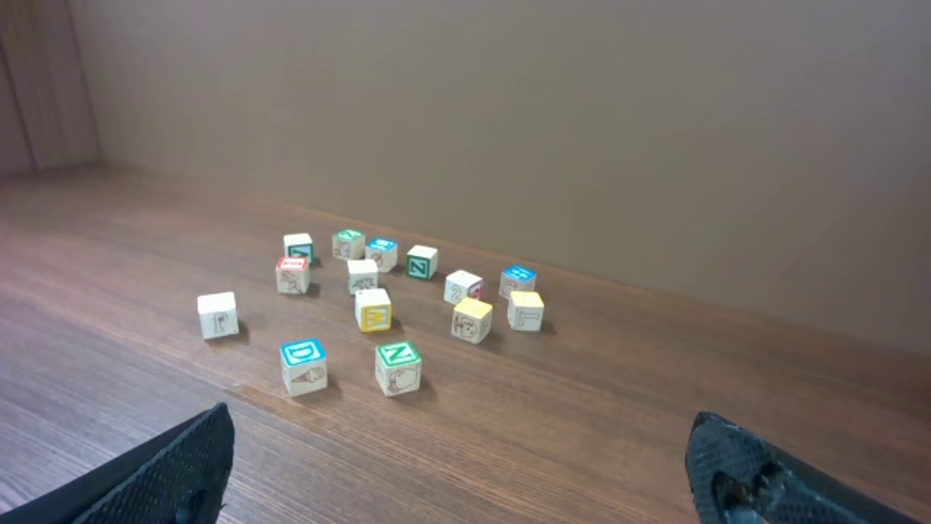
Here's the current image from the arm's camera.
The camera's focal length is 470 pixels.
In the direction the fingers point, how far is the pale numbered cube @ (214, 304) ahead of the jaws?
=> about 297 millimetres
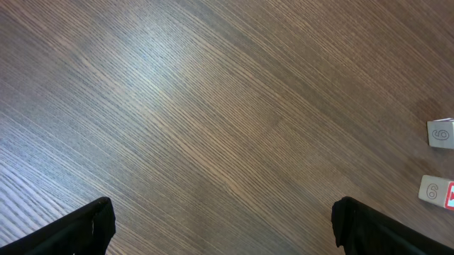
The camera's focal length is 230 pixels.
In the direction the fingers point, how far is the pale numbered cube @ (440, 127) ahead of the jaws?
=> about 159 millimetres
